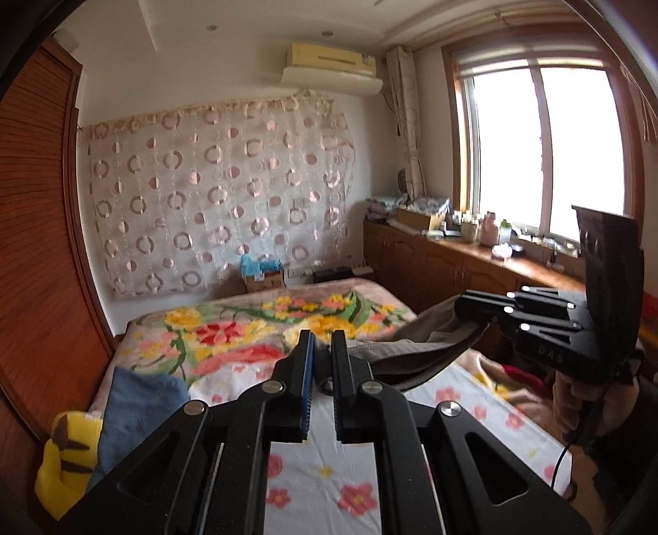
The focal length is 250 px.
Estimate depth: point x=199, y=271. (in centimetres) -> 177.9 cm.
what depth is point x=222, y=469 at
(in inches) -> Estimated at 1.7 in.
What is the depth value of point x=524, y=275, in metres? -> It's 0.971 m away.
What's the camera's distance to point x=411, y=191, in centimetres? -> Depth: 192.1 cm.
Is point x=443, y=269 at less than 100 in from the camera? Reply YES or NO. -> YES
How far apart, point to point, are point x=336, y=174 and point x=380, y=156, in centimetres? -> Just about 47.6 cm.
